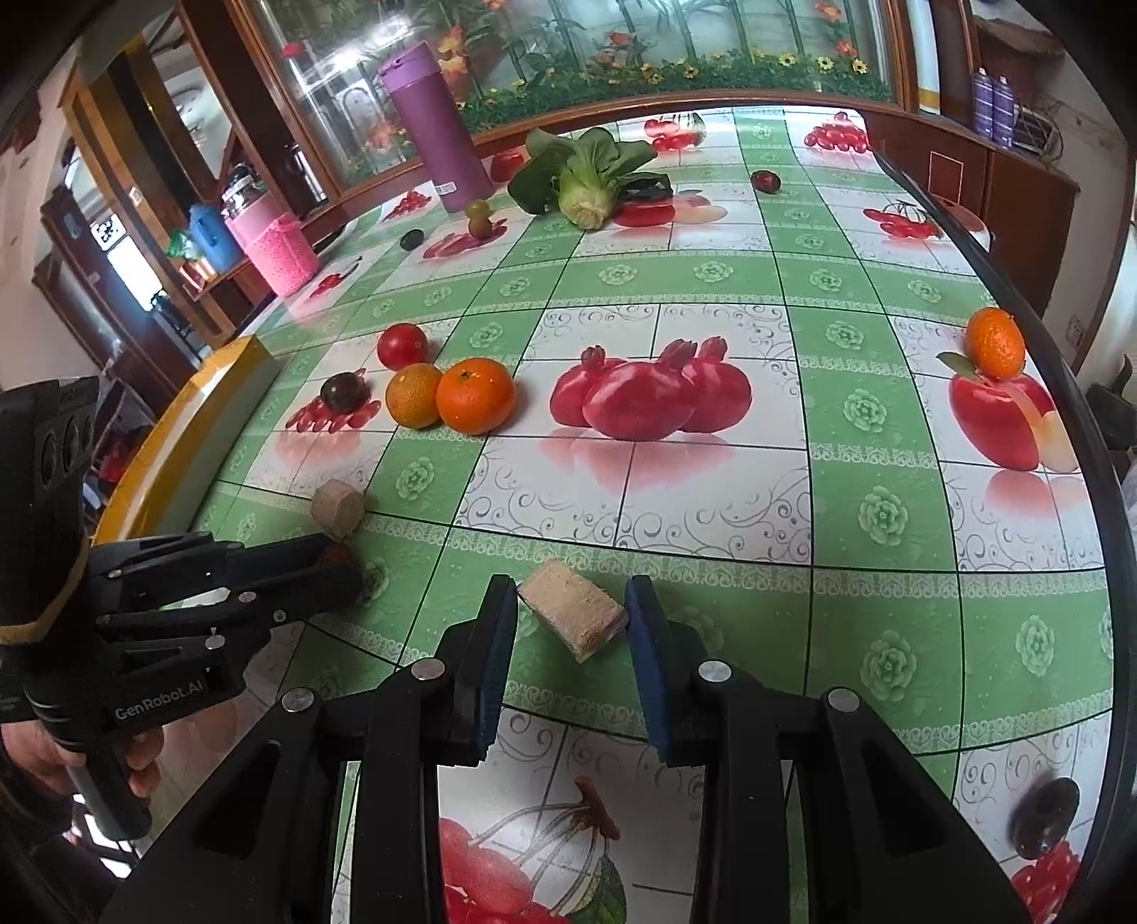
**Question:** Measure the tan sandwich-like wafer block for me, longest side.
**Answer:** 2.7 centimetres.

**Question:** Jaw opening for the tan sandwich-like wafer block?
**Answer:** 1.6 centimetres.

